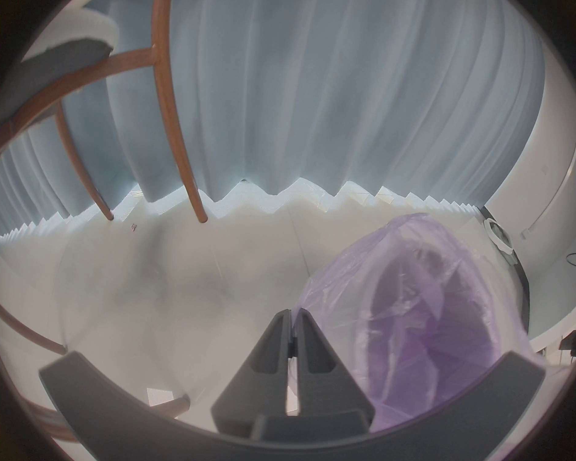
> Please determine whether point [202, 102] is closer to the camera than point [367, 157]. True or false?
true
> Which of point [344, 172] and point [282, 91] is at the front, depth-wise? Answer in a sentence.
Point [282, 91] is nearer.
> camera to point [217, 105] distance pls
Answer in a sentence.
It's roughly 254 mm from the lens.
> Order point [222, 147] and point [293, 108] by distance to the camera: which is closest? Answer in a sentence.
The nearer one is point [293, 108].
